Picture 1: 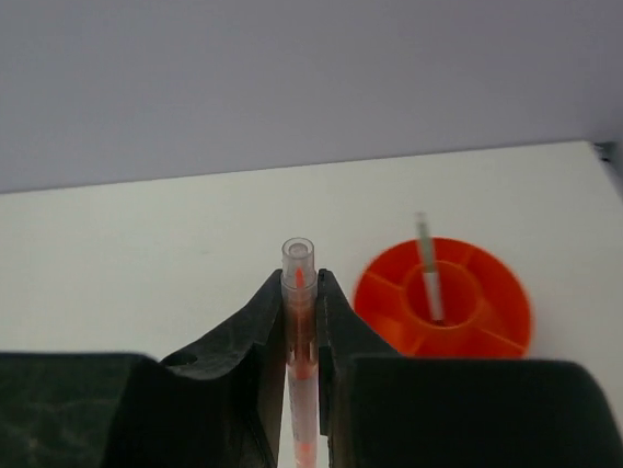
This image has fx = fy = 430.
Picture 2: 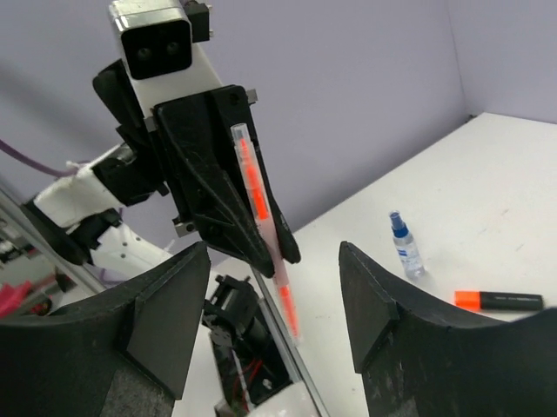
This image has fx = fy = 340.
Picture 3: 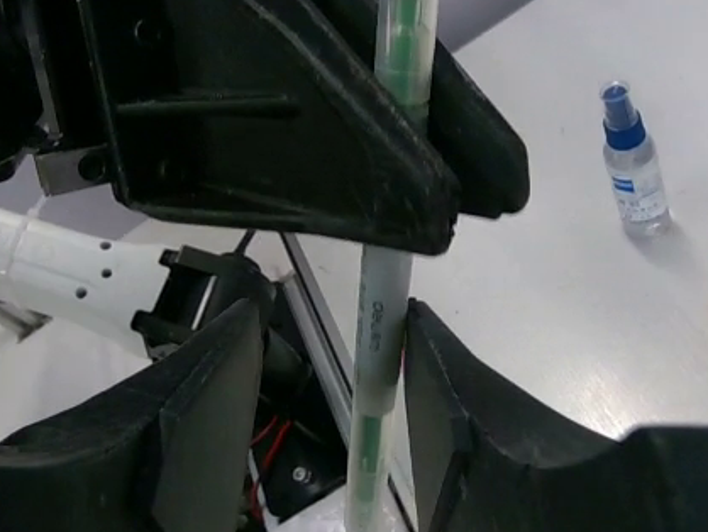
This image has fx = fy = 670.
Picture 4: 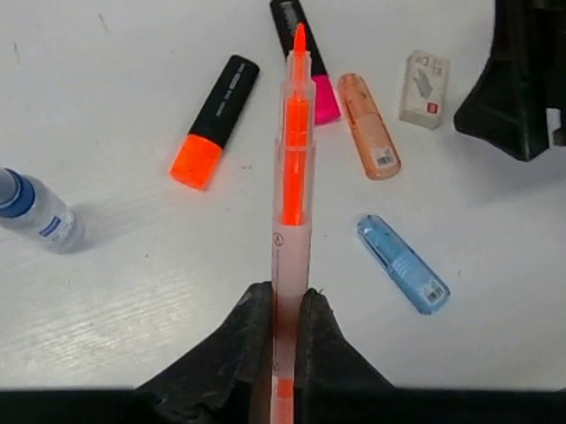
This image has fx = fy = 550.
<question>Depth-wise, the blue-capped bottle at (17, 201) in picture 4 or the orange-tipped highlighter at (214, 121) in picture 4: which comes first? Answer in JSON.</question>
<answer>{"result": "blue-capped bottle"}</answer>
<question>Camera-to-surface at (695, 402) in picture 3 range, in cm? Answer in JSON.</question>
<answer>{"result_cm": 39.0}</answer>
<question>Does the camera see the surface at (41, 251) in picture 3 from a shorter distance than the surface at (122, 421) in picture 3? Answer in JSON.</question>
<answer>{"result": false}</answer>
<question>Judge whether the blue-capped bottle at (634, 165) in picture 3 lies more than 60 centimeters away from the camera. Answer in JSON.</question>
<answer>{"result": false}</answer>
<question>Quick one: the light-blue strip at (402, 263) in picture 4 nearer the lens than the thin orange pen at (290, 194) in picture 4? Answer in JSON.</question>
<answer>{"result": false}</answer>
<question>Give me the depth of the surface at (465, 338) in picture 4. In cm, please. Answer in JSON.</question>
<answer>{"result_cm": 39.0}</answer>
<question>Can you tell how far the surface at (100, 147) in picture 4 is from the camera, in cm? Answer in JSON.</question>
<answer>{"result_cm": 39.2}</answer>
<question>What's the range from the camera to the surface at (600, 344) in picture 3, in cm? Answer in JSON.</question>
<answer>{"result_cm": 43.6}</answer>
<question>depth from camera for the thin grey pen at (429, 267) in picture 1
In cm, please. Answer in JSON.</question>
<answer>{"result_cm": 35.5}</answer>
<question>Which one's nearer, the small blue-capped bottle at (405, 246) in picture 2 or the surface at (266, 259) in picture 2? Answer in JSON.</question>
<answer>{"result": "surface at (266, 259) in picture 2"}</answer>
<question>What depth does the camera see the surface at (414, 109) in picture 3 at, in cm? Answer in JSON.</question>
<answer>{"result_cm": 11.0}</answer>
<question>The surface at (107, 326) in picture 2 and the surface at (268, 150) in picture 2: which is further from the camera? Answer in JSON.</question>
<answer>{"result": "surface at (268, 150) in picture 2"}</answer>
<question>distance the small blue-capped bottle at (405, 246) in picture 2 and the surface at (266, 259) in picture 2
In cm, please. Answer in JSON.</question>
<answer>{"result_cm": 39.1}</answer>
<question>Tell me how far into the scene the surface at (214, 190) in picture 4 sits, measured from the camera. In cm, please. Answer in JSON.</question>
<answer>{"result_cm": 39.5}</answer>
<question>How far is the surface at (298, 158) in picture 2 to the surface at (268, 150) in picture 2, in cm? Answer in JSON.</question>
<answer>{"result_cm": 7.6}</answer>
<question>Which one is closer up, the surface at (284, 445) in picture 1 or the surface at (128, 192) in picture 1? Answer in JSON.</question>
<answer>{"result": "surface at (284, 445) in picture 1"}</answer>
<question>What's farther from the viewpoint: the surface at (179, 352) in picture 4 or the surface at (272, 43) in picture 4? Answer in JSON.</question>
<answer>{"result": "surface at (272, 43) in picture 4"}</answer>
